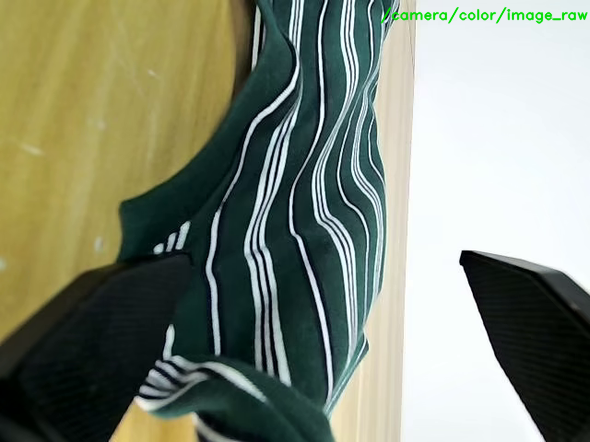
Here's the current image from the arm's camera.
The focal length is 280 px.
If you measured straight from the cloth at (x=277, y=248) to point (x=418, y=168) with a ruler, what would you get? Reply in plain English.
Estimated: 0.637 m.
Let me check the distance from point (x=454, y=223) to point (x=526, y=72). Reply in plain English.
About 0.367 m, straight-line.
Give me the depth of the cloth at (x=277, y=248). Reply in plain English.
About 0.144 m.
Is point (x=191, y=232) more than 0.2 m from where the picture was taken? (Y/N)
N
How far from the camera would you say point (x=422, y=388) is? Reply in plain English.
0.624 m.
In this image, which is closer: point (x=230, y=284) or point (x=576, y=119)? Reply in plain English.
Point (x=230, y=284), I think.
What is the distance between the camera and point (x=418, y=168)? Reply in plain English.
It's 0.680 m away.
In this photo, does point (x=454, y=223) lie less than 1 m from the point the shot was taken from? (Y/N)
Y
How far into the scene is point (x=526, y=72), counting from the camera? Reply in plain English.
Approximately 0.614 m.
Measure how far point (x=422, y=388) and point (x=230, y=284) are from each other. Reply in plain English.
I'd say 0.661 m.
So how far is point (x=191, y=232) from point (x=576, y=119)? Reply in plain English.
0.809 m or so.
